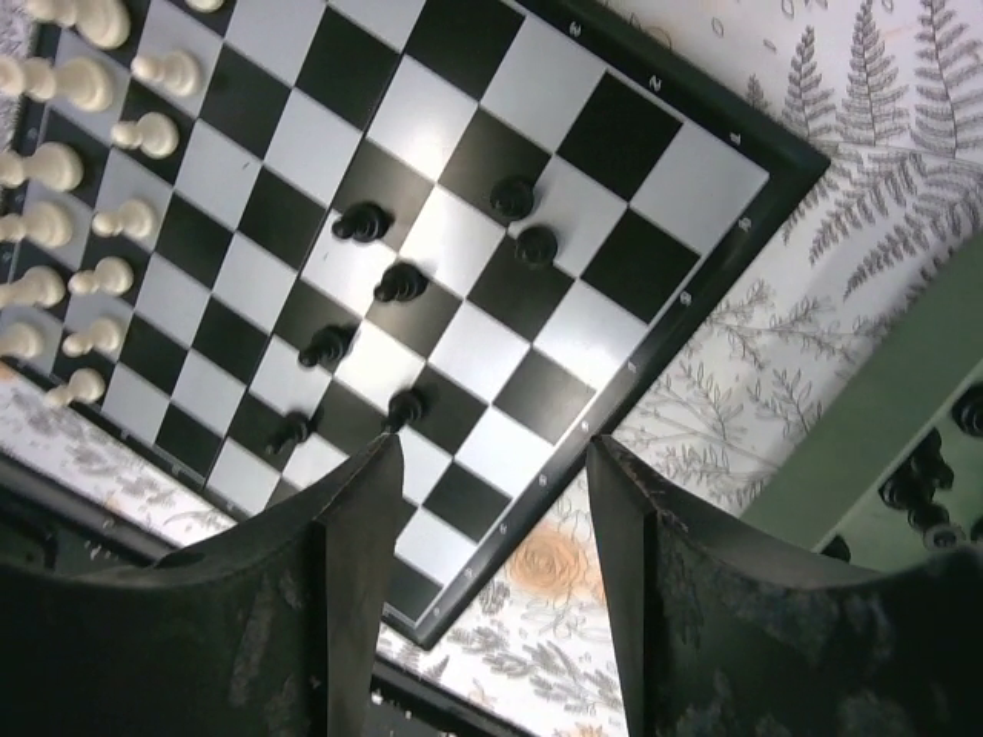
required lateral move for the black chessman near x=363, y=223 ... Left
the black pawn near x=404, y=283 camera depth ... 236 millimetres
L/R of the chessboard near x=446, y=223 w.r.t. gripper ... Left
